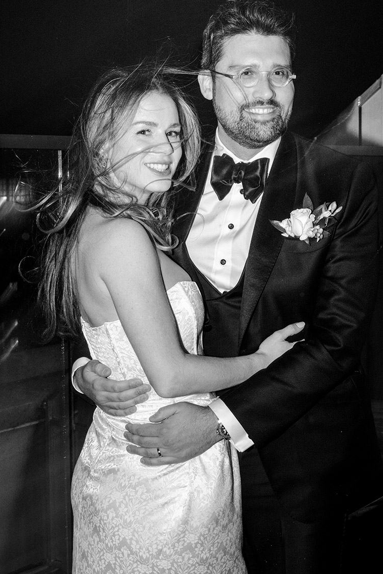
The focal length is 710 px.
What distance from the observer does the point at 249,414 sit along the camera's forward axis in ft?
5.57

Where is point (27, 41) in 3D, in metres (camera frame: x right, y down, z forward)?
(-0.38, -0.56, 1.61)

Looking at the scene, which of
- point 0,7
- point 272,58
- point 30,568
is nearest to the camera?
point 0,7

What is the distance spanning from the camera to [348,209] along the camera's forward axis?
1.76 metres

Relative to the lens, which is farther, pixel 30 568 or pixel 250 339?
pixel 30 568

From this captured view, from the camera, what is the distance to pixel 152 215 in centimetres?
164

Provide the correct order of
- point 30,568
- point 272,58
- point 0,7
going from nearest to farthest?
point 0,7, point 272,58, point 30,568

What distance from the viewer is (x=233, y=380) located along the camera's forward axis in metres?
1.67

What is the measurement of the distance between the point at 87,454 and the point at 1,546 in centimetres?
68

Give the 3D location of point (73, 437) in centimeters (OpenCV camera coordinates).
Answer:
(-39, 50, 236)

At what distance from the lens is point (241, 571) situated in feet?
5.74

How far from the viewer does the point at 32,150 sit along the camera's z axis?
6.29 ft

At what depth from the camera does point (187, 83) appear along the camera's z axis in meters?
1.76

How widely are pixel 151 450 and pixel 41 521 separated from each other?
0.86 meters

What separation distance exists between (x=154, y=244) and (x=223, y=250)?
0.38m

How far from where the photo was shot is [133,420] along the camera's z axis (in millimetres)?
1661

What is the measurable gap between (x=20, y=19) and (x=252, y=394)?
1.02 m

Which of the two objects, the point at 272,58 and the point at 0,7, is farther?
the point at 272,58

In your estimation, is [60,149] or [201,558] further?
[60,149]

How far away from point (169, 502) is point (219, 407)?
24 centimetres

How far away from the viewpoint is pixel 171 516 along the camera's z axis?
5.29 feet

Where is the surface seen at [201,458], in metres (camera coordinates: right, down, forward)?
(0.02, 0.40, 1.68)

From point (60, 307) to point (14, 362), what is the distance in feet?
1.63
